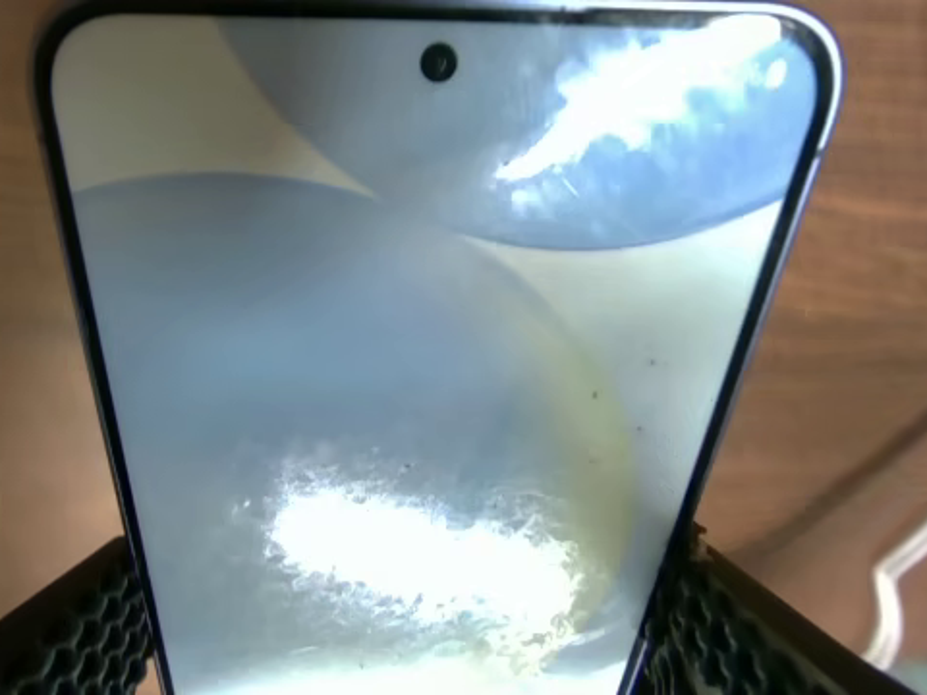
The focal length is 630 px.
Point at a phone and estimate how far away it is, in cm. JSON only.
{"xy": [431, 213], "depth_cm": 6.4}
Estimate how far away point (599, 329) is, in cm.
7.0
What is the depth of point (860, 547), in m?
0.434
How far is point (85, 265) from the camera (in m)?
0.067
